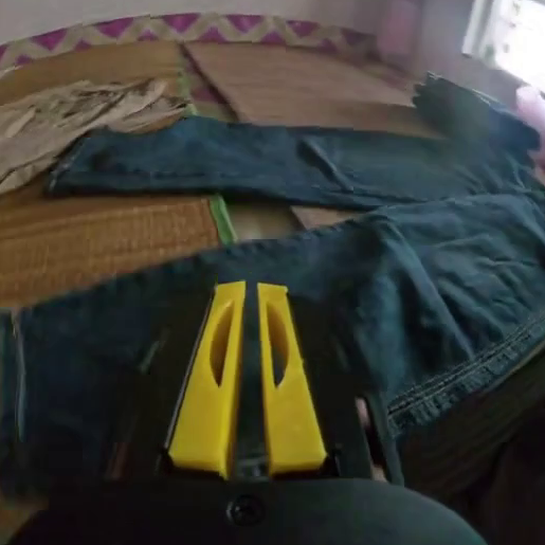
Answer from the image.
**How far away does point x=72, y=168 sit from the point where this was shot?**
Approximately 30.3cm.

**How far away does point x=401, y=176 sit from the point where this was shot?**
Approximately 43.8cm.

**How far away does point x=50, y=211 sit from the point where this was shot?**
Approximately 26.8cm.

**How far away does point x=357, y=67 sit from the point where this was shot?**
Approximately 131.5cm.

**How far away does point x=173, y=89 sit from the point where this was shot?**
Approximately 59.8cm.

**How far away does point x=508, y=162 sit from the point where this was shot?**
Approximately 62.9cm.

